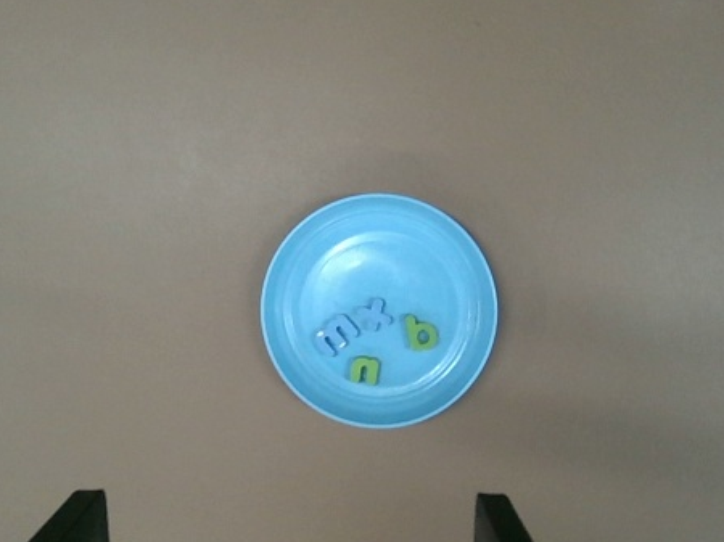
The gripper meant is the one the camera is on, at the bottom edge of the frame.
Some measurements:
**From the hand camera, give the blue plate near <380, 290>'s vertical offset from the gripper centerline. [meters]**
Up by 0.031 m

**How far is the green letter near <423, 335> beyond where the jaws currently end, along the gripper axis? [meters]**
0.381 m

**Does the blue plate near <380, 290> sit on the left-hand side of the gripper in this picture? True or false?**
False

